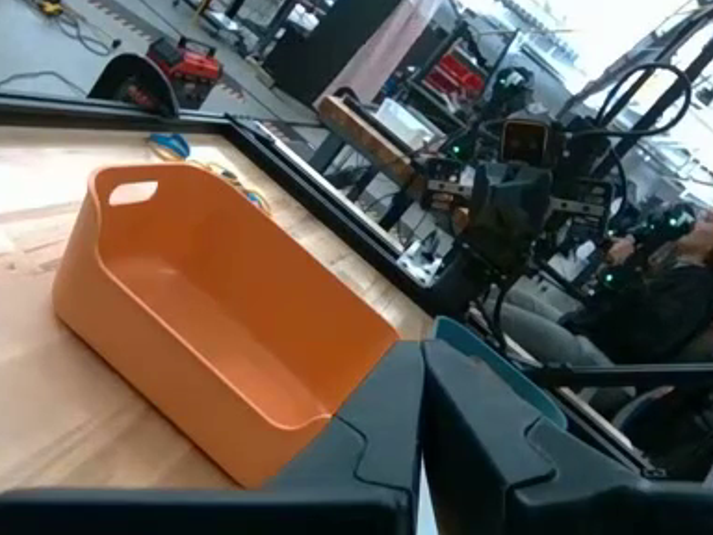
Q1. How far away is the orange basket at (x=214, y=314) from the hand's fingertips? (Unit: centimetres) A rough figure will do. Format: JSON
A1. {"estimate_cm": 34}

